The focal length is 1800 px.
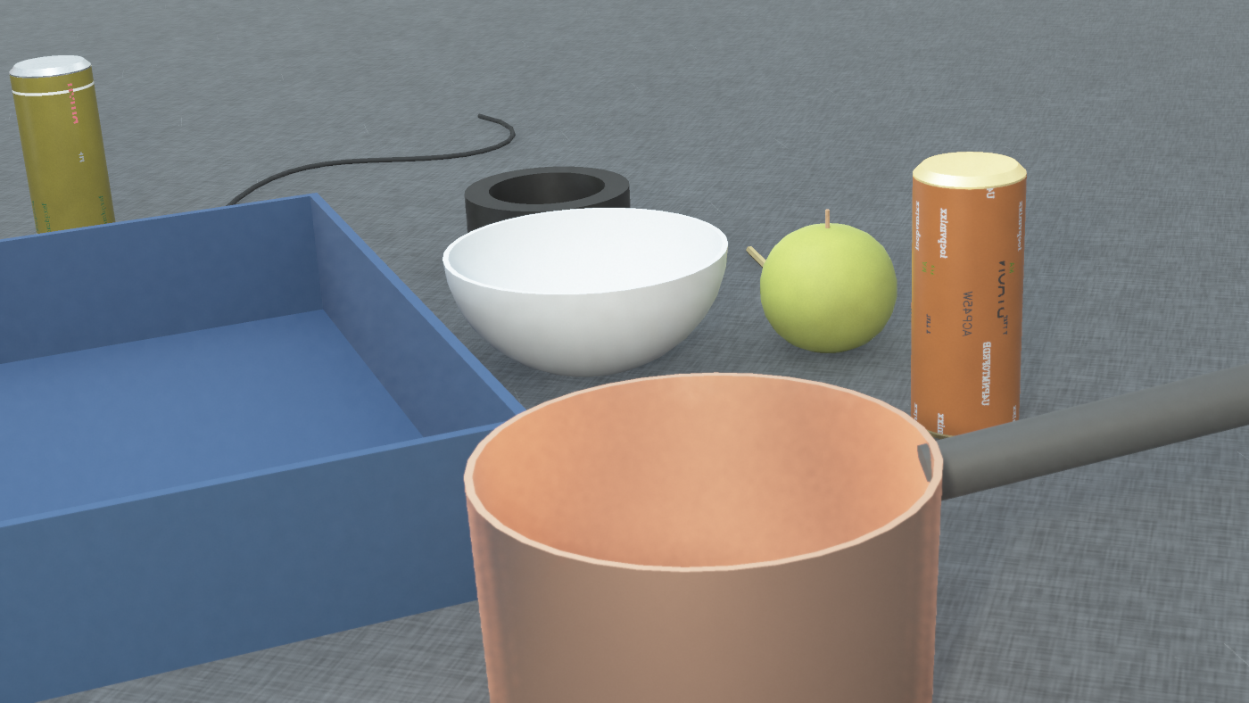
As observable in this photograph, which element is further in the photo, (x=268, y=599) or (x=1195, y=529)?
(x=1195, y=529)

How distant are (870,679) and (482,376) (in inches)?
10.06

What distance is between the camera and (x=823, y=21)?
1.921 meters

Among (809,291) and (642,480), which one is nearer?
(642,480)

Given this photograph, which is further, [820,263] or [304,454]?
[820,263]

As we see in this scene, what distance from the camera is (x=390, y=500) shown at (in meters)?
0.722

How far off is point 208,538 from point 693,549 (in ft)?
0.642

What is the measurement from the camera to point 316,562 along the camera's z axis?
71.8 centimetres

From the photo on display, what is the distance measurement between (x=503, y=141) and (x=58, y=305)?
1.684 feet

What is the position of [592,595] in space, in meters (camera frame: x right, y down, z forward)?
(-0.010, 0.078, 0.576)

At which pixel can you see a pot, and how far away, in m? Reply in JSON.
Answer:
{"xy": [748, 505], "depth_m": 0.734}

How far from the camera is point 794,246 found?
97.5 cm

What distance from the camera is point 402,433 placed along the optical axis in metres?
0.915

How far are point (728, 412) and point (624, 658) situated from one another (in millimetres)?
165

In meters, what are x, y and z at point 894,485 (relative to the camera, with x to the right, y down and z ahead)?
(0.103, 0.051, 0.683)

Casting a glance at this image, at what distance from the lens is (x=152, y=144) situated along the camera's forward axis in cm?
154.6

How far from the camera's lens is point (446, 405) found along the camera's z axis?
2.792 feet

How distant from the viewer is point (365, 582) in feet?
2.391
